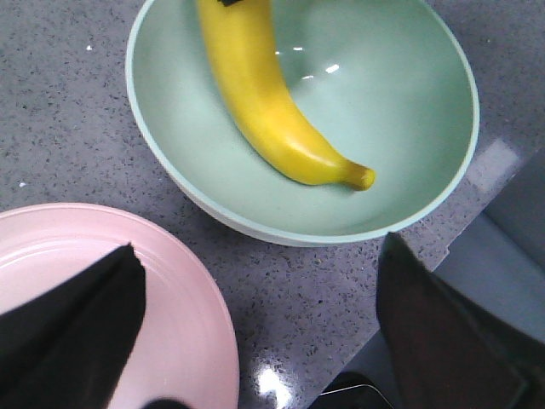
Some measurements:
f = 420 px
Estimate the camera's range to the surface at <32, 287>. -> 24.7 cm
